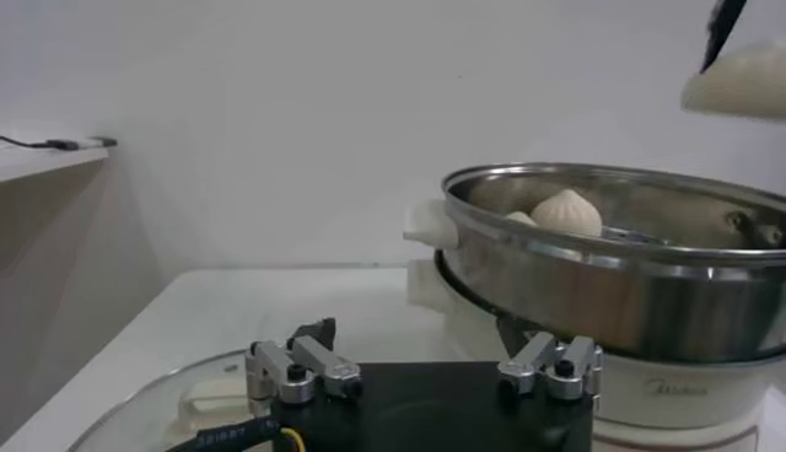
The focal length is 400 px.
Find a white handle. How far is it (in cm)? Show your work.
Position in the image: (430, 226)
Edges: (405, 224), (455, 224)
Size in the image = 455 - 405 = 50 px
Physical size ≈ 4.1 cm
Distance from the camera = focal length × physical size / size in the image = 400 × 4.1 / 50 = 32.8 cm
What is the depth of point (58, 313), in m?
0.707
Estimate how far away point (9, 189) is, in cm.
63.3
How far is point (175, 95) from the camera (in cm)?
61.0
